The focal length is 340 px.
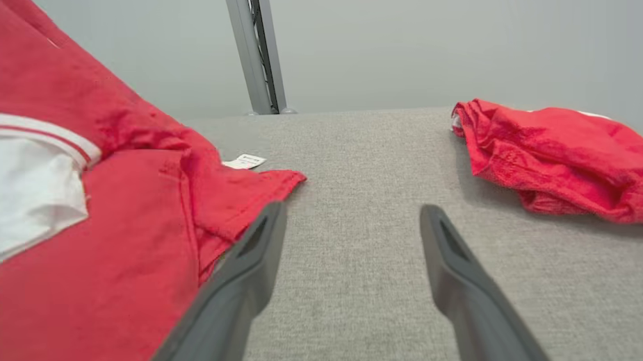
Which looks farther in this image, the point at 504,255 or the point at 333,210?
the point at 333,210

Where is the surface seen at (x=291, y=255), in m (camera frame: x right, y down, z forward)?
(-0.018, 0.045, 0.208)

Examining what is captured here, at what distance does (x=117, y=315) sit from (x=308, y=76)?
593 mm

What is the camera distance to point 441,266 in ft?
0.27

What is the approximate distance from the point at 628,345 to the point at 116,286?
0.806ft

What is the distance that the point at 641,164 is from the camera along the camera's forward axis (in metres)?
0.18

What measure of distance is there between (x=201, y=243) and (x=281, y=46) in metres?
0.53

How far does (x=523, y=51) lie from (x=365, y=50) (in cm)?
30.1

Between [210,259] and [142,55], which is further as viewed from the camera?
[142,55]

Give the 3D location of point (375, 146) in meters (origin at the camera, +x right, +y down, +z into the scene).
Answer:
(0.050, -0.032, 0.314)

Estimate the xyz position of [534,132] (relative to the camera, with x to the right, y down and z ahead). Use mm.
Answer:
(140, -32, 212)

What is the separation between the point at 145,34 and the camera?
25.73 inches

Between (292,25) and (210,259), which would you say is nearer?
(210,259)

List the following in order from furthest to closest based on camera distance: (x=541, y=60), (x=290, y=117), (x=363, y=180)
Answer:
(x=541, y=60) > (x=290, y=117) > (x=363, y=180)

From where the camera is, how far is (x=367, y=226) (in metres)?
0.22

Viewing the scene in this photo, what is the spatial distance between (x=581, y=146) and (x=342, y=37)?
20.35 inches

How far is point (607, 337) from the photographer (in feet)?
0.47

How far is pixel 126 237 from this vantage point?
0.627ft

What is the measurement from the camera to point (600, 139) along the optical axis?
21.4 centimetres

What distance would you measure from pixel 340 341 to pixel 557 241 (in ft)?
0.48

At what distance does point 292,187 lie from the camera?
0.831ft

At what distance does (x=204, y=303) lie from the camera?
0.07 metres

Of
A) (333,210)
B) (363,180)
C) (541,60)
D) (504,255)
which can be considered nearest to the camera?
(504,255)
